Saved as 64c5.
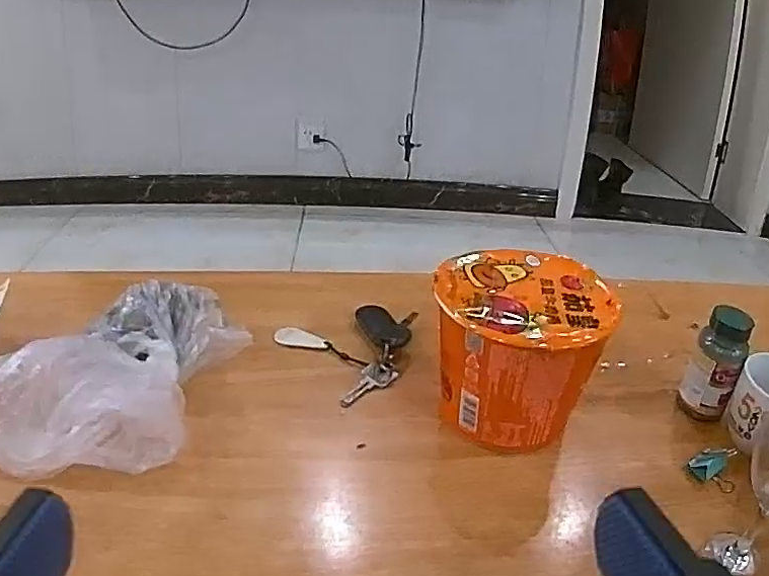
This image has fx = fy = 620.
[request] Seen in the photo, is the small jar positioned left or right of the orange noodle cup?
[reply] right
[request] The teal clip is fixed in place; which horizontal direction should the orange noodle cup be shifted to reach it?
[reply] right
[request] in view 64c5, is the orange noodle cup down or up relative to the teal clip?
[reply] up
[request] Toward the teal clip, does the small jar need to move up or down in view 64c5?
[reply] down
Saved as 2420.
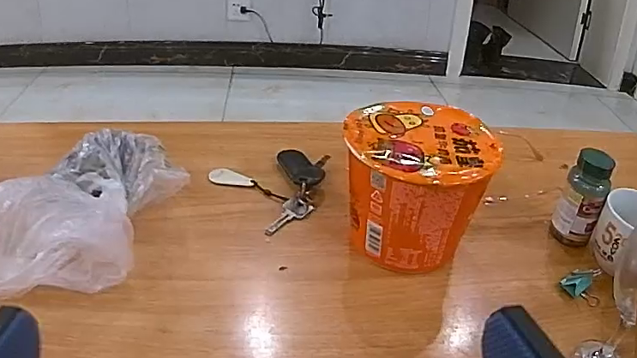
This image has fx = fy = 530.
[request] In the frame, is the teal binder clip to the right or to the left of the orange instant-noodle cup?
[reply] right
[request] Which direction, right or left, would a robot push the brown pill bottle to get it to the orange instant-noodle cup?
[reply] left
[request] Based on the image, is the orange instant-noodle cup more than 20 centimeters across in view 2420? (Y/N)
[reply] N
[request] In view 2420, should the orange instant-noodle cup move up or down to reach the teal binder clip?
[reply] down
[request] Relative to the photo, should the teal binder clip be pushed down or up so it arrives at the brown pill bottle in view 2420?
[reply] up
